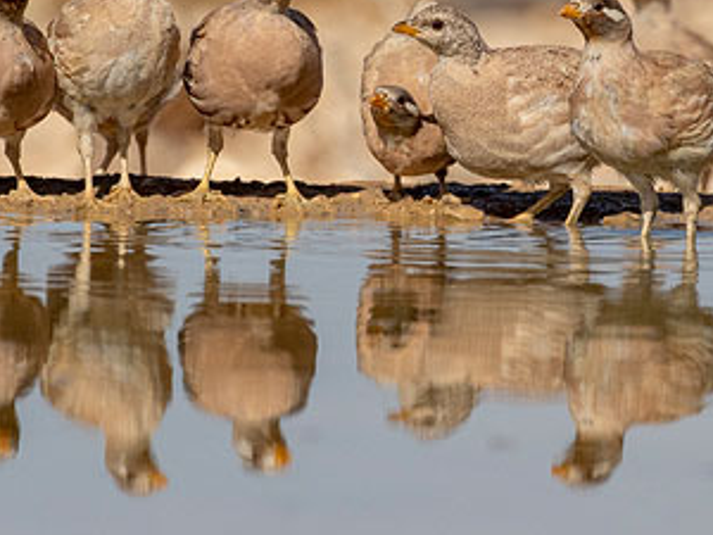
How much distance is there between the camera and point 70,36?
1289 cm

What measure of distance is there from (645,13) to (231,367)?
29.1ft

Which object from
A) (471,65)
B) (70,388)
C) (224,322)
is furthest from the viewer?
(471,65)

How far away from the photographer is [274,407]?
22.7 ft

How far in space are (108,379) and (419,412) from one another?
1.01 meters

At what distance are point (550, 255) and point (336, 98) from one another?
1004cm

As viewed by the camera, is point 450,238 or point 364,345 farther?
point 450,238

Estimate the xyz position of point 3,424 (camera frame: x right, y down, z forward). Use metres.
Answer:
(-0.96, 0.43, 6.64)

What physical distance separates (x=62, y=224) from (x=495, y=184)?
4.66 metres

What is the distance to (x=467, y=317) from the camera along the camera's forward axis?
8.52 m

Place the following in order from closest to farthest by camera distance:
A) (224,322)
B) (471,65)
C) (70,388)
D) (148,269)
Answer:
(70,388)
(224,322)
(148,269)
(471,65)

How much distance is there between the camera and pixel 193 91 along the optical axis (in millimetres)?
13097

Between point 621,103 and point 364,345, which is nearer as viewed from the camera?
point 364,345

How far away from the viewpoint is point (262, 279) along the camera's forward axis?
9726 millimetres

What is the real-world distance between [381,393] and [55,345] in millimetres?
1240

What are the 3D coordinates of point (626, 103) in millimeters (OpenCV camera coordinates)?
(1260, -766, 11245)

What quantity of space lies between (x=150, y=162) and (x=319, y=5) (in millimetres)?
10505

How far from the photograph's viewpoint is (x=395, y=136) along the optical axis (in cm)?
1295

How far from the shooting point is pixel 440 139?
12977 millimetres

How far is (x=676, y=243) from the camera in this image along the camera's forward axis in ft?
37.2

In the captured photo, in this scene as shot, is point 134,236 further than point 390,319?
Yes

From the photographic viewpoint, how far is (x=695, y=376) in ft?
24.3

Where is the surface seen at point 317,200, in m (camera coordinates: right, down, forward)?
(-0.21, -0.36, 13.06)
